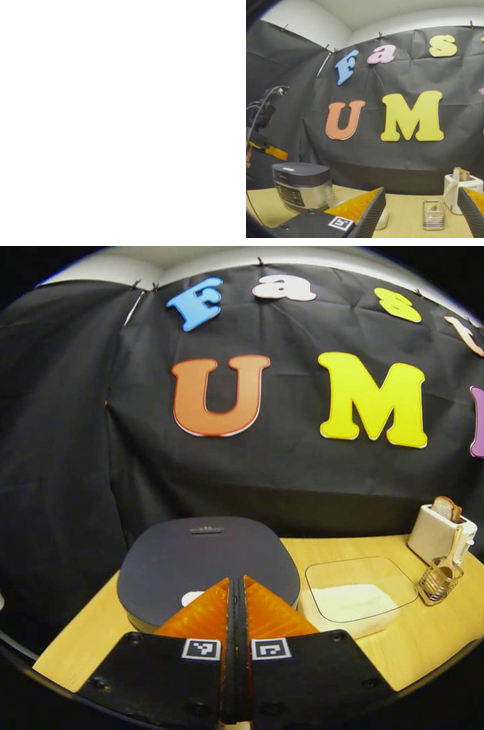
Along the camera's viewing axis, the rice cooker at pixel <302, 185> is 39 centimetres out.
Of the point at <394, 129> and the point at <310, 108>, the one nearer the lens is the point at <394, 129>.
For the point at <332, 160> versus the point at <396, 237>, closer to the camera is the point at <396, 237>.
Seen from the camera, the point at <391, 88> lies at a depth of 88 centimetres.
The 3D distance between the rice cooker at pixel <302, 185> and the point at <332, 160> comes to 55 centimetres.
Seen from the camera, the point at <450, 80> lies at a depth of 69 centimetres.
